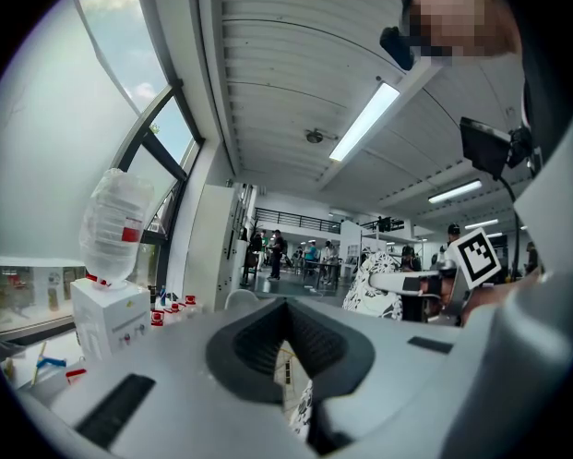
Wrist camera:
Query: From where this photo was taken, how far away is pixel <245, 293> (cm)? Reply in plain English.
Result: The camera sees pixel <245, 293> at a depth of 106.1 cm.
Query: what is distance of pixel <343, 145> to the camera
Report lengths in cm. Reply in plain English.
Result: The estimated depth of pixel <343, 145> from the camera is 150.1 cm.
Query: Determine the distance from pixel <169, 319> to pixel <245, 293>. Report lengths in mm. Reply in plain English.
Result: Straight-line distance, pixel <169, 319> to pixel <245, 293>: 686 mm.
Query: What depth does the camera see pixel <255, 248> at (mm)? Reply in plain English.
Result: Pixel <255, 248> is at a depth of 3240 mm.
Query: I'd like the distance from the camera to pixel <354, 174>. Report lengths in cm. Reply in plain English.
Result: The distance from the camera to pixel <354, 174> is 254.1 cm.
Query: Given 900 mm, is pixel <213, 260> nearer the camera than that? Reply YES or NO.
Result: NO
